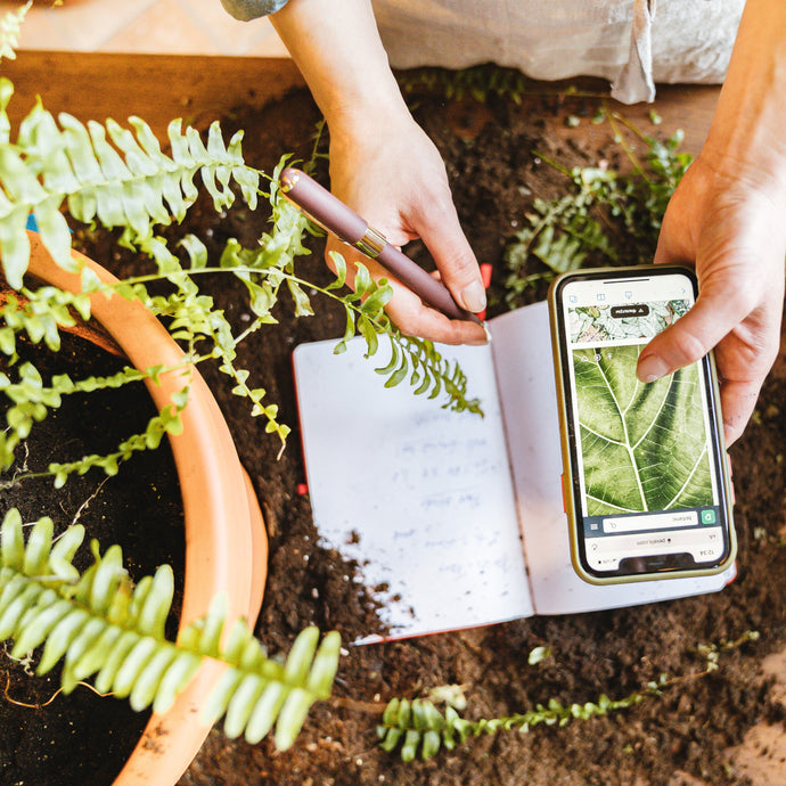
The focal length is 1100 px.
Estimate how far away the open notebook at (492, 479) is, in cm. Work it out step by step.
Endpoints: (359, 639), (733, 578)
Actual size ≈ 21.9 cm
Size in pixels = √((733 - 359)² + (639 - 578)²) = 379 px
Distance = focal length × actual size / size in pixels = 1100 × 21.9 / 379 = 63.6 cm
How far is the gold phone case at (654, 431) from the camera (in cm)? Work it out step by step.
Endpoints: (624, 267), (656, 579)
Actual size ≈ 16.3 cm
Size in pixels = √((656 - 624)² + (579 - 267)²) = 314 px
Distance = focal length × actual size / size in pixels = 1100 × 16.3 / 314 = 57.1 cm
